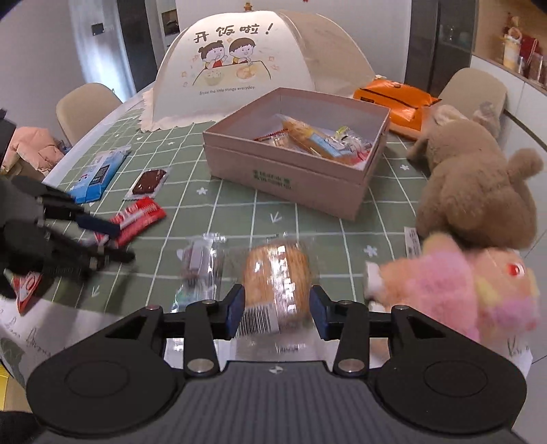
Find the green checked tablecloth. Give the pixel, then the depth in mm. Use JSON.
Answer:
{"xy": [218, 191], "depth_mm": 311}

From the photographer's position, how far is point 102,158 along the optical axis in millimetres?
381

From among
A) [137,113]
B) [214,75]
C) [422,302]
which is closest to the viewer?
[422,302]

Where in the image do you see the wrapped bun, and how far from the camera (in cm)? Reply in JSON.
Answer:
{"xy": [277, 272], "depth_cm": 19.0}

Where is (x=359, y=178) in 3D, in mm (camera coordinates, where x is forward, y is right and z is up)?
(224, 77, 49)

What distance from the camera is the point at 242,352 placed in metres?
0.181

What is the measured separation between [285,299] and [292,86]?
1.381 ft

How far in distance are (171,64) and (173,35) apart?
12.985ft

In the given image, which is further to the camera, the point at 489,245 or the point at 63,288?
the point at 63,288

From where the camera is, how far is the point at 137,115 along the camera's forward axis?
563 millimetres

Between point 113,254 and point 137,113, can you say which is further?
point 137,113

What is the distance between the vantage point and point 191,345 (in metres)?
0.064

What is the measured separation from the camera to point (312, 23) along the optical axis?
0.473 m

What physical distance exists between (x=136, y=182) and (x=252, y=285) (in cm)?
27.0

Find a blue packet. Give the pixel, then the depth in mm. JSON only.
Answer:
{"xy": [97, 171], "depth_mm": 352}

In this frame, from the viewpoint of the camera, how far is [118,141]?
1.502ft

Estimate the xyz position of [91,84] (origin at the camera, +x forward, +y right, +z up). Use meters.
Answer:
(0.838, -0.896, 0.711)

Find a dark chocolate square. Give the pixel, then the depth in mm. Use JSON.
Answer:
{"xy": [148, 181], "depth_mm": 337}

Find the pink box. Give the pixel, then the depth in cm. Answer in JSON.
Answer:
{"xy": [297, 170], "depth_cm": 25.4}

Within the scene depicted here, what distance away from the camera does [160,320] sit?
0.080m

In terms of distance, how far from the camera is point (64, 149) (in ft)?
2.629

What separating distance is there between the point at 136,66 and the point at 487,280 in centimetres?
395.6
